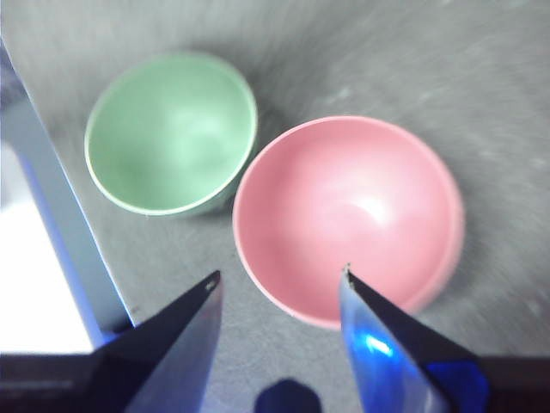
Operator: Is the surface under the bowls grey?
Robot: Yes, the surface under the bowls is grey.
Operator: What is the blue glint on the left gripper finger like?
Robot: The bright blue glint is actually on the right gripper finger, not the left one.
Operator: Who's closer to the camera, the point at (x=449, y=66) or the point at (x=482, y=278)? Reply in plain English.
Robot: The point at (x=482, y=278) is nearer.
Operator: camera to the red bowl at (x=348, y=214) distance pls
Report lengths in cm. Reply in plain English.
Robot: About 33.6 centimeters.
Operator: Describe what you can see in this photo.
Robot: Two empty bowls, one pink and one green, sit close together on a mottled grey surface. The dark fingers of a gripper reach in from the bottom edge, with a bright blue glint on the right one. A bright white area with a bluish border runs along the left side.
